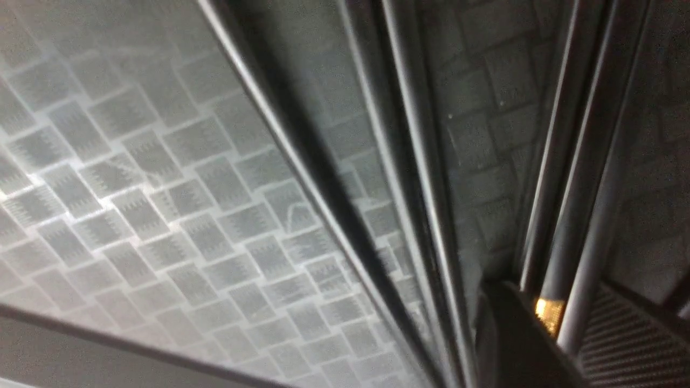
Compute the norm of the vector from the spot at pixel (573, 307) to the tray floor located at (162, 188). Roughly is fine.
Roughly 103 mm in a straight line.

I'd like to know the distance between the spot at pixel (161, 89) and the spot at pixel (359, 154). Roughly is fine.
The distance is about 42 mm.

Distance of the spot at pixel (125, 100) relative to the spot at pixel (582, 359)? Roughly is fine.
It's about 127 mm.

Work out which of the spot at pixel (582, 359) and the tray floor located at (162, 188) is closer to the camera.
The nearer one is the tray floor located at (162, 188).

